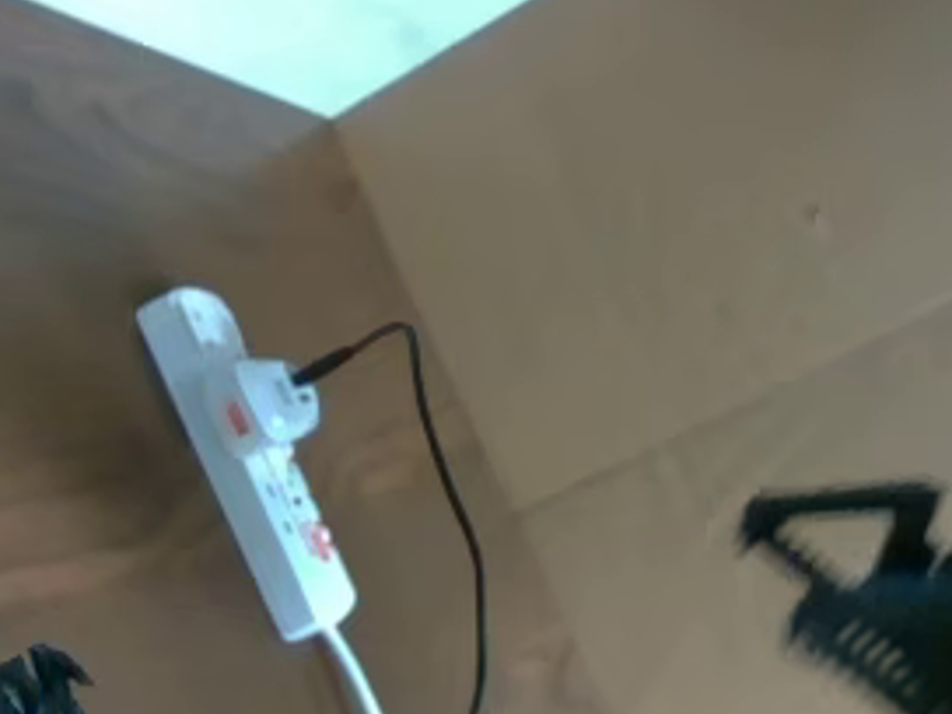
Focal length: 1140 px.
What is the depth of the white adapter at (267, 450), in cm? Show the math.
Physical span ≈ 20.4 cm
Edges: (192, 289), (343, 612)
Span in the image = √((343 - 192)² + (612 - 289)²) = 357 px
Distance = focal length · physical span / span in the image = 1140 · 20.4 / 357 = 65.1 cm
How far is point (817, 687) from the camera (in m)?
0.982
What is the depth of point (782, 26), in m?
0.964
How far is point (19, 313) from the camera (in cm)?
55.0
